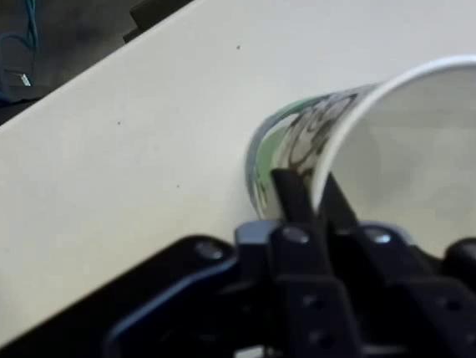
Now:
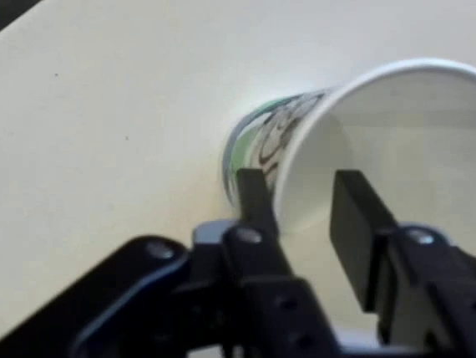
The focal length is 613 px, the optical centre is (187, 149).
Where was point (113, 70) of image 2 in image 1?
[171, 122]
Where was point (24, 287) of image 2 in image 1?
hidden
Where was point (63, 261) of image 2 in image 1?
hidden
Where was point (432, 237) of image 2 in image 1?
on the gripper
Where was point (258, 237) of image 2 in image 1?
on the gripper
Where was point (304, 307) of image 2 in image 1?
on the gripper
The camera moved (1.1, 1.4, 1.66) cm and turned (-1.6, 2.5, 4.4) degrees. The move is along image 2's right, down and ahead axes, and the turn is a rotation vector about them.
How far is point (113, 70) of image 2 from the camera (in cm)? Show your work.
Match in image 1: (171, 122)
Lens distortion: small
Without the rotation = (171, 122) rotated by (1.6, -2.5, -4.4) degrees = (141, 107)
Parallax in y = 107 - 70 = 37 px
Pixels from centre = 107 - 149 = -42 px
Depth = (focal length × move down - pixels from centre × move ahead) / parallax = (613 × 1.4 - (-42) × 1.66) / 37 = (858.2 - (-69.72)) / 37 = 927.92 / 37 = 25.1 cm
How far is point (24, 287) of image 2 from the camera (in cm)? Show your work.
Match in image 1: hidden, so can't triangulate
Estimated depth ≈ 26.2 cm
